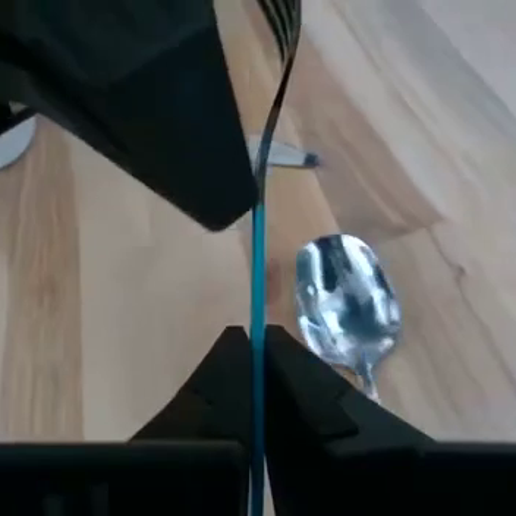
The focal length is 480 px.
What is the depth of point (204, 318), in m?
0.209
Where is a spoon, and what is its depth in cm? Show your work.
Location: (346, 302)
Opposite edges: (315, 240), (374, 371)
Span in the image = sqrt((374 - 315)**2 + (371 - 240)**2) = 144 px
Physical span ~ 5.4 cm
Distance = focal length * physical span / span in the image = 480 * 5.4 / 144 = 18.0 cm
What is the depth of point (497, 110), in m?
0.211
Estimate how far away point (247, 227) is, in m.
0.227
